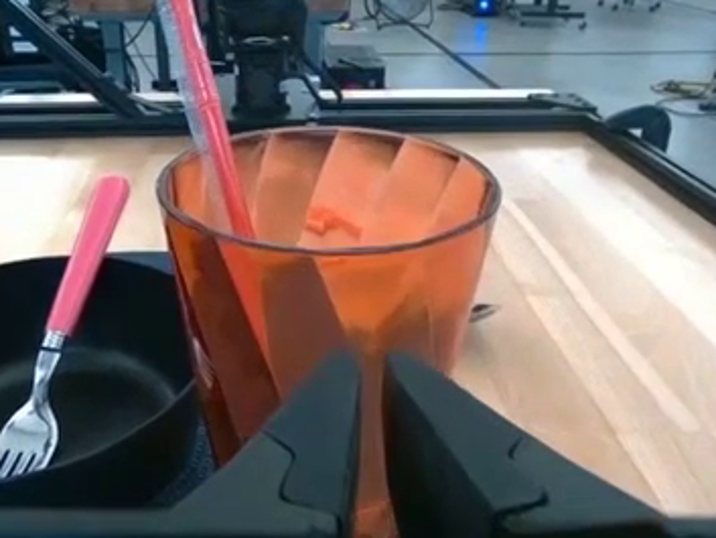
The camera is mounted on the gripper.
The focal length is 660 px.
Measured sideways from the fingers, the position of the pink utensil at (25, 445) is fourteen centimetres to the left.
In the end effector's own frame, reaching the orange cup takes a move of zero centimetres to the left, one centimetre up and three centimetres forward.
The along-axis distance from the fingertips to the pink utensil at (25, 445) works out to sixteen centimetres.
